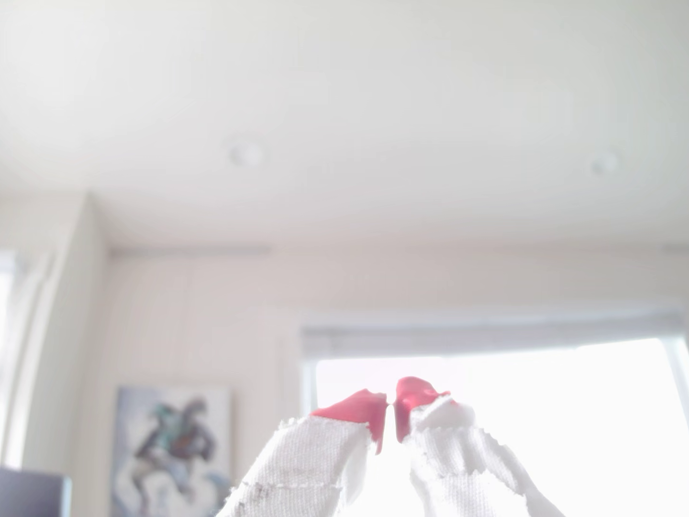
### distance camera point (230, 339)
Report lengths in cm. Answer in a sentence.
Along the camera's viewing axis, point (230, 339) is 141.6 centimeters out.

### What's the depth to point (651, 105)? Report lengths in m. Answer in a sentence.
The camera sees point (651, 105) at a depth of 1.223 meters.

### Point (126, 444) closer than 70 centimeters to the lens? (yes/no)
No.

